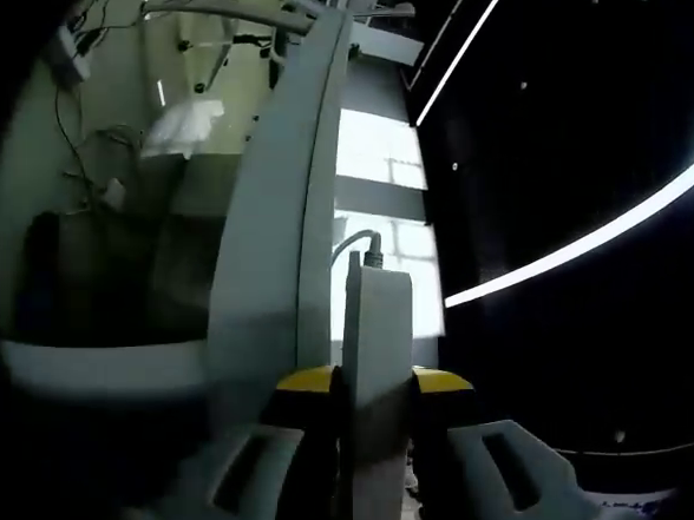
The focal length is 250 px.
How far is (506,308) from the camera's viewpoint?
2.266 m

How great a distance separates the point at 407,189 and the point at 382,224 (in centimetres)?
81.8

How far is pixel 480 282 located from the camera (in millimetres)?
2667

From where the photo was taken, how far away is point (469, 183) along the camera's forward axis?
2.950 meters

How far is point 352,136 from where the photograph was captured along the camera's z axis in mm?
3894

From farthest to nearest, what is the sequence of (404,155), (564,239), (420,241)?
(404,155) > (420,241) > (564,239)

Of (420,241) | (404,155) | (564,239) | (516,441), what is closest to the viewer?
(516,441)

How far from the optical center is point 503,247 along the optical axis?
2341 mm

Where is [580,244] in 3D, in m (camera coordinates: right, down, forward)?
(1.431, -0.083, 1.025)

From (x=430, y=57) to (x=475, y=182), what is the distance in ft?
11.438

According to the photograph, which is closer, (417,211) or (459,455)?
(459,455)

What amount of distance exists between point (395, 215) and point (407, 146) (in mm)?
1670

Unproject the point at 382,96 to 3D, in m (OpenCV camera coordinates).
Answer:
(0.719, -3.620, 4.581)

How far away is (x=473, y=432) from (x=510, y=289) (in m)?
2.768

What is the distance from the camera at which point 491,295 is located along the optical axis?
250.7 centimetres

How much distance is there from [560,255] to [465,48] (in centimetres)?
307.4

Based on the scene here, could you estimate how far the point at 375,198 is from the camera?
135.60 inches

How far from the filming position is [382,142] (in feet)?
13.191

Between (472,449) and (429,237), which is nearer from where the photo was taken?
(472,449)

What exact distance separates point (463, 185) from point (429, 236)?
0.895 meters

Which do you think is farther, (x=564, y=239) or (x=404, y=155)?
(x=404, y=155)

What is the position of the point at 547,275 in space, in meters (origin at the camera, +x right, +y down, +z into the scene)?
(1.876, 0.163, 1.784)

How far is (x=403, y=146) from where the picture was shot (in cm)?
409.8
